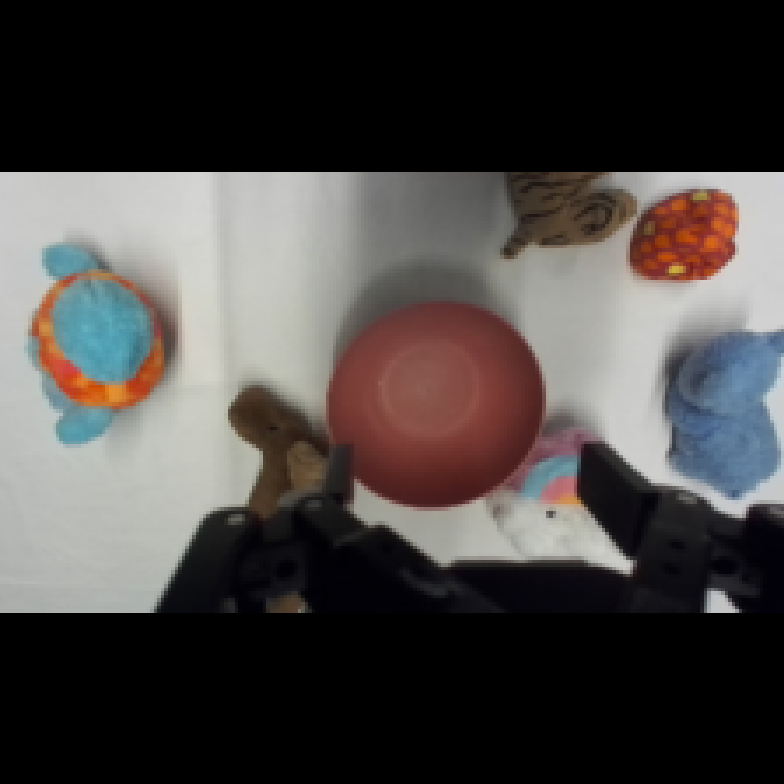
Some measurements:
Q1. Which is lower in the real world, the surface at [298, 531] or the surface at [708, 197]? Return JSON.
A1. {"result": "surface at [708, 197]"}

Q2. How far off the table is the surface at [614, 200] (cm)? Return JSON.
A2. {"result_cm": 7.2}

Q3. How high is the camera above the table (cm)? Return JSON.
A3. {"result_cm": 38.0}

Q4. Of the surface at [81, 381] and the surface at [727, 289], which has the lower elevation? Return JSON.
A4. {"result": "surface at [727, 289]"}

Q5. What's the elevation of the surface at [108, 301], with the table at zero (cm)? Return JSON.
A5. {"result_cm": 5.4}

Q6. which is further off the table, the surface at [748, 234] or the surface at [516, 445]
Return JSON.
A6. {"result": "surface at [516, 445]"}

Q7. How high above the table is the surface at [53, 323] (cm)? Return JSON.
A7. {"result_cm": 6.1}

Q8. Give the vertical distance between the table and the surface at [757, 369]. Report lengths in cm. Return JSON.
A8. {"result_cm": 7.3}

